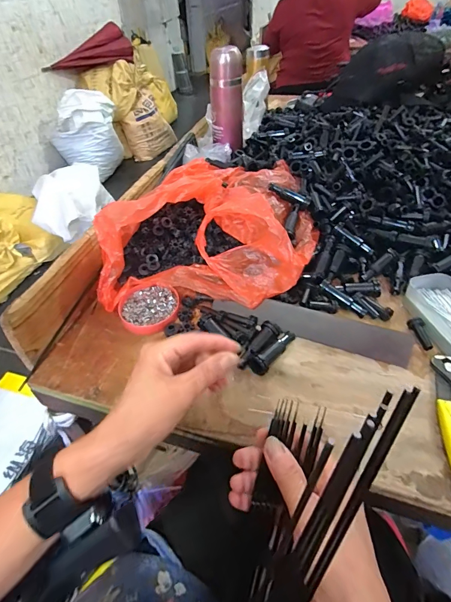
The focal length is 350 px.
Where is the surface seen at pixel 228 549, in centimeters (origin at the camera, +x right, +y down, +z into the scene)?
(0.2, 28.8, 45.5)

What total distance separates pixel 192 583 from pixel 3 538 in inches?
8.15

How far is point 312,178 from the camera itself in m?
0.547

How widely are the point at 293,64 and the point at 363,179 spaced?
154.8cm

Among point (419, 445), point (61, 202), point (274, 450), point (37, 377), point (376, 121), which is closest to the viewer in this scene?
point (274, 450)

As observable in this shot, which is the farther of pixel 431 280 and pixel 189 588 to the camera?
pixel 431 280

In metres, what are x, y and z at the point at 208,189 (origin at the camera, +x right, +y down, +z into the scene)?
(-0.025, -0.164, 0.481)

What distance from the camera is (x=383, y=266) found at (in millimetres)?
497

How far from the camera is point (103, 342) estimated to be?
449 mm

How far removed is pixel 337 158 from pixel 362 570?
518 millimetres

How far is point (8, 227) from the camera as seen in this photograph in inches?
60.99

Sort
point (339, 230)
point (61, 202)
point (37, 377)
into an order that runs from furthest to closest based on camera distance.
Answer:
point (61, 202) → point (339, 230) → point (37, 377)

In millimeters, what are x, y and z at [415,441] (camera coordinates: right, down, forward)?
(182, 130, 361)

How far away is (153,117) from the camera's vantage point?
8.118 feet

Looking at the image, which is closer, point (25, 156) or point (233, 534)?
point (233, 534)

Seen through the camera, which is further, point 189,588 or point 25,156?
point 25,156

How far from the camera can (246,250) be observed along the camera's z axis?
465 millimetres

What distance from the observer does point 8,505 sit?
0.289 m

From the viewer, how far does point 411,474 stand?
341 millimetres

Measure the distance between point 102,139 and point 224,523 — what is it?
245.7 cm

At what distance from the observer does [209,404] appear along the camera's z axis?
15.33 inches

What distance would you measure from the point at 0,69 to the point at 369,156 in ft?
8.132

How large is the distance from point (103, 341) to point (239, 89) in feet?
1.747
